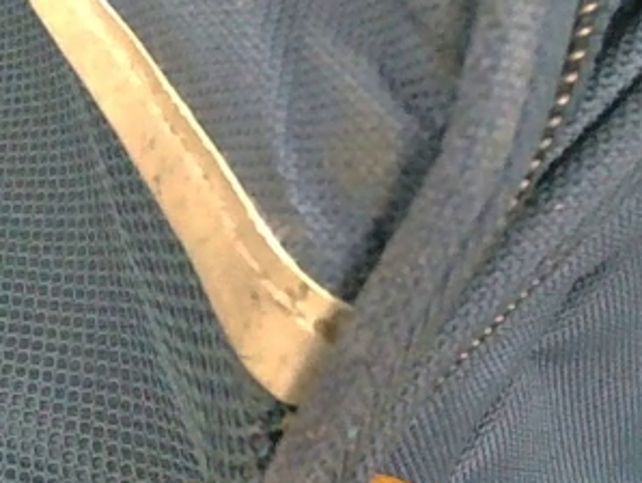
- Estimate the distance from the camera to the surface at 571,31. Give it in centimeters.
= 8.0
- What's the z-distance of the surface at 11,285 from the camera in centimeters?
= 12.8
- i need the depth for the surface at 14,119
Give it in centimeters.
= 13.6
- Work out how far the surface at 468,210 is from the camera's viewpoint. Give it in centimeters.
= 7.3
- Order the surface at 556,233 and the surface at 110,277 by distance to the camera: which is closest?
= surface at 556,233
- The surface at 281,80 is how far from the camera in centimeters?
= 8.4
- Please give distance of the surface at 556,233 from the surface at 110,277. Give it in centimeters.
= 6.8
